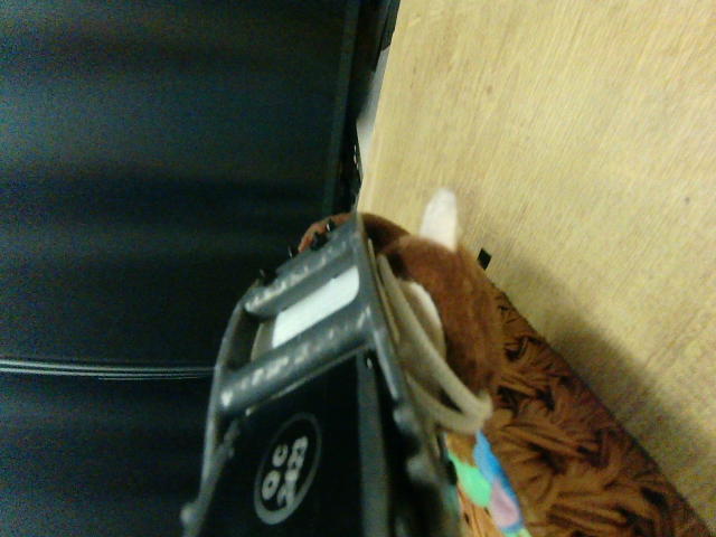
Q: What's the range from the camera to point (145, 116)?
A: Approximately 0.439 m
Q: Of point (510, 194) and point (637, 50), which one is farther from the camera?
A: Point (510, 194)
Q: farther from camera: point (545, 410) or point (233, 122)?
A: Point (233, 122)
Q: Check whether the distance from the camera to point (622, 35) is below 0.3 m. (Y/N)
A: Y
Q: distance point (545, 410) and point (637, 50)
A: Approximately 0.160 m
